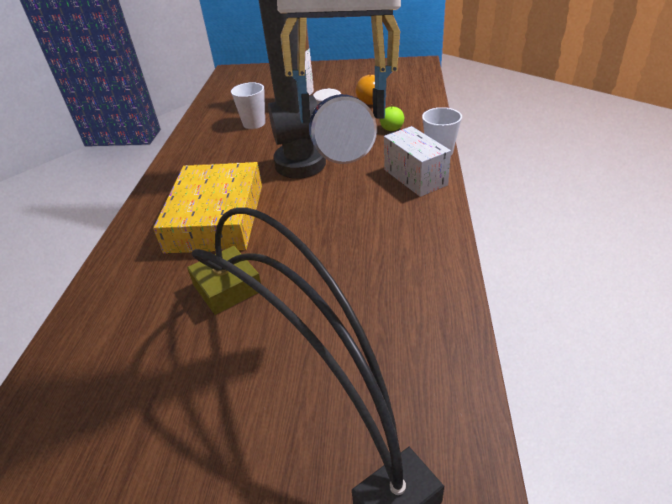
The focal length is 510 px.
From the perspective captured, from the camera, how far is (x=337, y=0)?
58.0 cm

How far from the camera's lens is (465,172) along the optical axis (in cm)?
275.1

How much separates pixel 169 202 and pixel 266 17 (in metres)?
0.395

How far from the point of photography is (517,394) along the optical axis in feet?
5.592

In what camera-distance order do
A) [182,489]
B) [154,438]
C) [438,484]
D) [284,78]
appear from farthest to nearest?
1. [284,78]
2. [154,438]
3. [182,489]
4. [438,484]

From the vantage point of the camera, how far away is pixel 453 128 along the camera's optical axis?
1.091 m

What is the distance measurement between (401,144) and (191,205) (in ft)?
1.440

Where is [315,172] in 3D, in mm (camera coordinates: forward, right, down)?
(1126, -46, -177)

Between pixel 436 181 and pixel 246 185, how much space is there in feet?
1.265

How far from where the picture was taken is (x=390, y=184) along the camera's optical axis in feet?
3.552

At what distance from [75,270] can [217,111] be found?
4.513 ft

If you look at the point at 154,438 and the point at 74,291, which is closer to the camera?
the point at 154,438

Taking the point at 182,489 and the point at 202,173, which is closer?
the point at 182,489

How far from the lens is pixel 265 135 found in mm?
1292

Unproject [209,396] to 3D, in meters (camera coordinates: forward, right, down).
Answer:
(0.711, -0.178, 0.204)

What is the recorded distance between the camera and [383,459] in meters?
0.552

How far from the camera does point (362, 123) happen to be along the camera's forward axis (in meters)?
0.641
